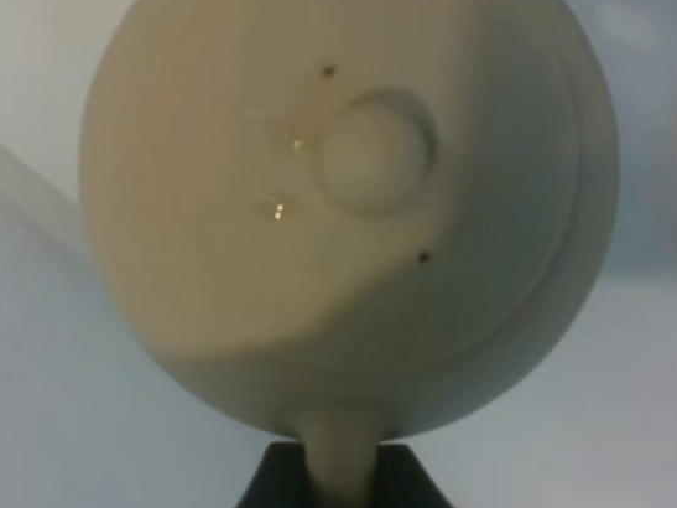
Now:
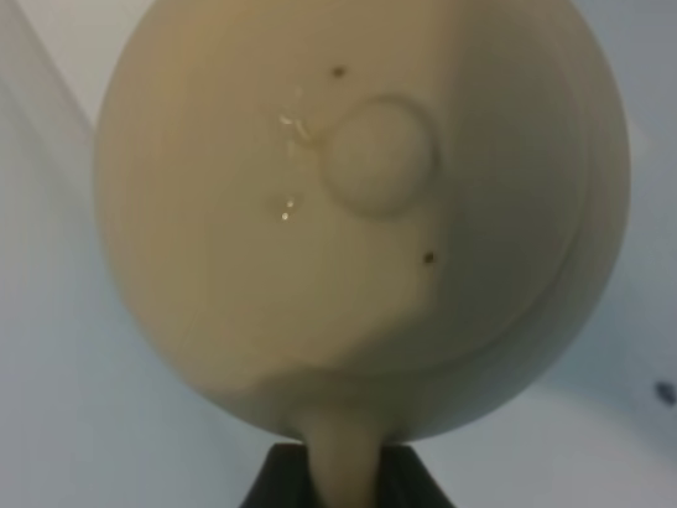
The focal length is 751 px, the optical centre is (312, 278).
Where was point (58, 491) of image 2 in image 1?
[36, 395]
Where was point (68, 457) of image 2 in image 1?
[33, 367]
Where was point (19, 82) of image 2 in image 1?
out of view
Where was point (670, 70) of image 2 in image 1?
out of view
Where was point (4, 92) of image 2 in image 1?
out of view
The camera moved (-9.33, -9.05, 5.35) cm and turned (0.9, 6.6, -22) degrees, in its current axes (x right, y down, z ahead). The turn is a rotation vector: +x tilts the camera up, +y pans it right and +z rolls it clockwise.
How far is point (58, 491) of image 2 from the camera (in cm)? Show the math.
Same point in image 1: (36, 395)
Lens distortion: small
Without the rotation = (36, 395) rotated by (-0.9, -6.6, 22) degrees = (-93, 278)
Disparity in y = 278 − 491 = -213 px
Pixels from centre = 278 − 278 = 0 px
Depth = (focal length × move down − pixels from centre × move ahead) ÷ disparity = (751 × (-9.05) − 0 × 5.35) ÷ (-213) = (-6796.55 − 0) ÷ (-213) = -6796.55 ÷ (-213) = 31.9 cm
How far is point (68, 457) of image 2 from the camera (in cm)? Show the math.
Same point in image 1: (33, 367)
Lens distortion: small
Without the rotation = (33, 367) rotated by (-0.9, -6.6, 22) degrees = (-85, 250)
Disparity in y = 250 − 457 = -207 px
Pixels from centre = 250 − 278 = -28 px
Depth = (focal length × move down − pixels from centre × move ahead) ÷ disparity = (751 × (-9.05) − (-28) × 5.35) ÷ (-207) = (-6796.55 − (-149.8)) ÷ (-207) = -6646.75 ÷ (-207) = 32.1 cm
